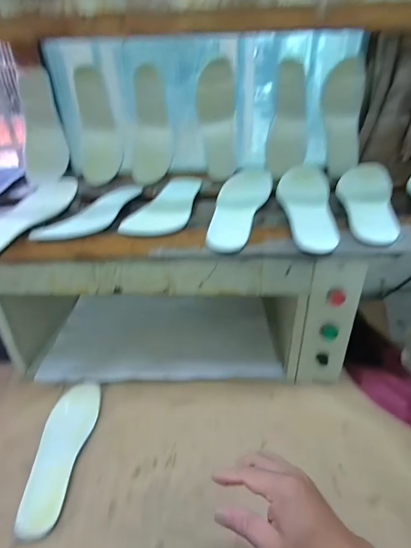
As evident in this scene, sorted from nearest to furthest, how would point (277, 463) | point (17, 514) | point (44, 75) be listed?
point (277, 463), point (17, 514), point (44, 75)

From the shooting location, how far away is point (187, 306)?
0.827 metres

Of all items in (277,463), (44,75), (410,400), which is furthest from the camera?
(44,75)

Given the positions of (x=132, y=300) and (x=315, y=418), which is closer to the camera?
(x=315, y=418)

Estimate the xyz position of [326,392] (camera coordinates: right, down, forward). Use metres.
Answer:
(0.246, 0.239, 0.679)

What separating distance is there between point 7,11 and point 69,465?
0.637m

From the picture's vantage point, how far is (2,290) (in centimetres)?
62.1

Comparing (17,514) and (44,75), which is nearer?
(17,514)

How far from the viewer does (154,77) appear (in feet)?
2.191

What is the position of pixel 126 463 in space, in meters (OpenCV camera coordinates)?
(-0.131, 0.316, 0.574)

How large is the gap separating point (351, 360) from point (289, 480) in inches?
16.63

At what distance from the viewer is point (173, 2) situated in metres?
0.358

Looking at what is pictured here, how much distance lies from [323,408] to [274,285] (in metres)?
0.270

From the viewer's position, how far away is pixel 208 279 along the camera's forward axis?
57.5cm

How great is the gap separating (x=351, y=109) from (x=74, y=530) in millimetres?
873

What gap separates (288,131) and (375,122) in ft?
0.592

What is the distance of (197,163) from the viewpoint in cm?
69.6

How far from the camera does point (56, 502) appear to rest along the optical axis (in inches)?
20.60

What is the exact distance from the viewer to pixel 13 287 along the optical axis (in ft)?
2.041

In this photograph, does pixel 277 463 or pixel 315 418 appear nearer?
pixel 277 463

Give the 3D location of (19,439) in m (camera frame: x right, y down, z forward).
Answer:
(-0.343, 0.304, 0.640)

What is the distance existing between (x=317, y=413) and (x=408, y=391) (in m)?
0.174

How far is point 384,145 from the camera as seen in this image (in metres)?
0.679
